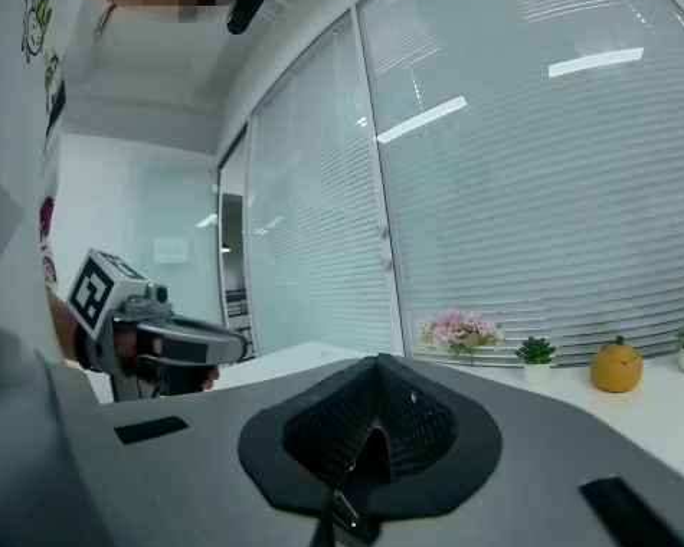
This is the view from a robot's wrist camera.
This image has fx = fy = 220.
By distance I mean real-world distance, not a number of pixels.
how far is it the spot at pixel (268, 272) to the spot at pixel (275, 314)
0.235 metres
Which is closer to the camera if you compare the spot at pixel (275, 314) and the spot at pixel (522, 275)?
the spot at pixel (522, 275)
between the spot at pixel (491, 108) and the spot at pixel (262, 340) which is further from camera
the spot at pixel (262, 340)
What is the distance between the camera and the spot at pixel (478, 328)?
0.403 metres
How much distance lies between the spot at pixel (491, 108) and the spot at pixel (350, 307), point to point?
0.730 metres
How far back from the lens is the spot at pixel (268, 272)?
1.219 metres
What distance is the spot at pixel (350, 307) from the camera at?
0.759 metres
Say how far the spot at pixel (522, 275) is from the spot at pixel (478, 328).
0.150 metres
